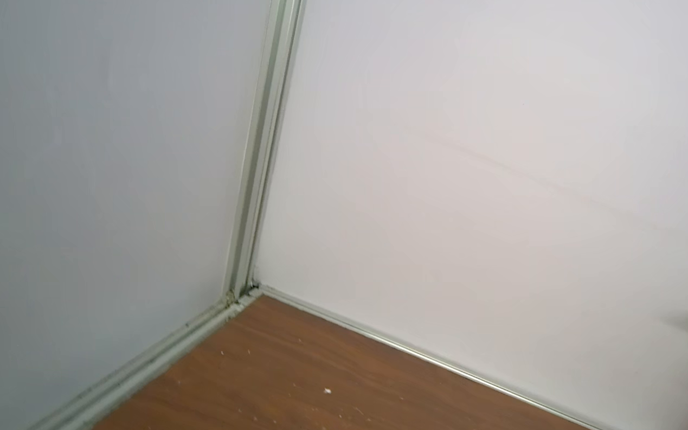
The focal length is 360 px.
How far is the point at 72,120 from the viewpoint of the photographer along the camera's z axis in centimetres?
31.7

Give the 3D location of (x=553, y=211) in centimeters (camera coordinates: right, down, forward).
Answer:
(28.0, -0.5, 44.6)

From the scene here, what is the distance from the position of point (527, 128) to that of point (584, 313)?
0.256 meters

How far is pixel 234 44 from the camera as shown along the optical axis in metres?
0.452

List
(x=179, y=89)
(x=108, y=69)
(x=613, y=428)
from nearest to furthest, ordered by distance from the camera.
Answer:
(x=108, y=69) → (x=179, y=89) → (x=613, y=428)

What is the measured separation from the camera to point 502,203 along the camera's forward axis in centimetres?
46.6

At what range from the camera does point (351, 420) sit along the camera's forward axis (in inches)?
15.61

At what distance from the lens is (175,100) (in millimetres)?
403

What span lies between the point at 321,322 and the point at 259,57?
0.351m

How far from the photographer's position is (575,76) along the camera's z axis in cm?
40.9

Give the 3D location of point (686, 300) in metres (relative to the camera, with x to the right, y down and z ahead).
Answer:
(0.460, 0.106, 0.409)

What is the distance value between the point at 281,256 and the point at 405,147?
245 millimetres

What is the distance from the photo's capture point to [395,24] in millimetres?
467

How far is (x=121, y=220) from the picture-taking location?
15.17 inches

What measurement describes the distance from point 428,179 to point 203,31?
293 millimetres

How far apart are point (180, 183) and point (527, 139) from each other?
413 millimetres

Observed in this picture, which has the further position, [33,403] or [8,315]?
[33,403]

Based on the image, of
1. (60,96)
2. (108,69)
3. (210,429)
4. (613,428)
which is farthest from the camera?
(613,428)

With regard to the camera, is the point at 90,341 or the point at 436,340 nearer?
the point at 90,341

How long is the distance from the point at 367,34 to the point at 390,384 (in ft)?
1.390

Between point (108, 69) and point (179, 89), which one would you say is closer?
point (108, 69)

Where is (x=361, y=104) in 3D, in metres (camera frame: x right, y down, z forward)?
(0.028, -0.135, 0.502)

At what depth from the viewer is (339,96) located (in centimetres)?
50.9
